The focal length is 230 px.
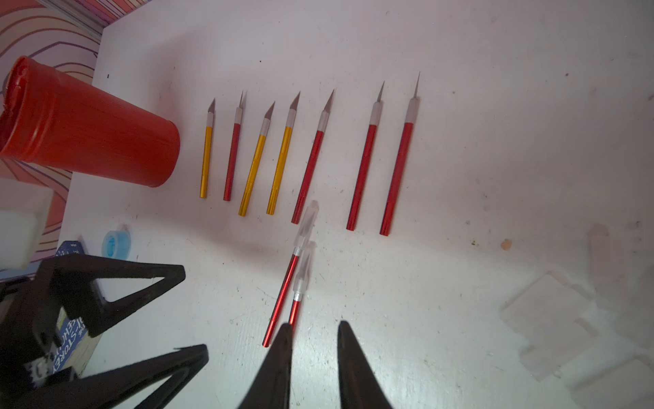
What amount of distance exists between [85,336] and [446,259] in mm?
527

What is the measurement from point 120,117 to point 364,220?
324 mm

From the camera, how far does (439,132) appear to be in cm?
19.6

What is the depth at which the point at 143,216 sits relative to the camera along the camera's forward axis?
375 mm

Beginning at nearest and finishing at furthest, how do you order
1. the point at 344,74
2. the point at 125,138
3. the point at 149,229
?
the point at 344,74, the point at 125,138, the point at 149,229

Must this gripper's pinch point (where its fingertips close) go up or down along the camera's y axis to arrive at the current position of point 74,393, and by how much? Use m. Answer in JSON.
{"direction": "down", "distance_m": 0.034}

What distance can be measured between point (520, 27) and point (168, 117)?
456mm

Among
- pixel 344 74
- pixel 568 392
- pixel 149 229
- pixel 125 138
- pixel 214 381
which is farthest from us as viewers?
pixel 149 229

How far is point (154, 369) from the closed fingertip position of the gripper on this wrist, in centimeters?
11.8

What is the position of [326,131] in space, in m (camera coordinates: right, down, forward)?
(0.011, -0.072, 0.246)

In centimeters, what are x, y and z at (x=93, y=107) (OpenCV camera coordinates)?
(-25.8, -10.4, 26.5)

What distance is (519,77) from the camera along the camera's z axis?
0.18 meters

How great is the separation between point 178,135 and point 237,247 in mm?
209

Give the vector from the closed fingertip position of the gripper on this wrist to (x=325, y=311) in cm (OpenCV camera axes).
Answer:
(0.9, 4.6, 12.4)

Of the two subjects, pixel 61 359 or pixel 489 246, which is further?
pixel 61 359

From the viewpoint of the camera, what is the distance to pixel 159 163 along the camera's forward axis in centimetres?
33.6

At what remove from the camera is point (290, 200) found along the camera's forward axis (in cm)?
25.4

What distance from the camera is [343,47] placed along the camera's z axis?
0.25 metres

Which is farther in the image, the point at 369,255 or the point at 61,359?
the point at 61,359

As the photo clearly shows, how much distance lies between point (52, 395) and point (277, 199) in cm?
19.6

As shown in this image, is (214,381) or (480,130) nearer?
(480,130)

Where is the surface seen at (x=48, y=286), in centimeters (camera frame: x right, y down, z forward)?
(-17.4, 5.0, 14.8)

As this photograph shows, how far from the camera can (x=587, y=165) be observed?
0.15 metres

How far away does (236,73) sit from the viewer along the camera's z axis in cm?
32.3

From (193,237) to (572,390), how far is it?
0.38 metres

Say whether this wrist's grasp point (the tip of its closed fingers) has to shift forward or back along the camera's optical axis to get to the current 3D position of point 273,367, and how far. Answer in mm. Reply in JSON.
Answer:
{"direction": "back", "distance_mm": 25}

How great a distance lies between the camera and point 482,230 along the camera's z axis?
0.17 m
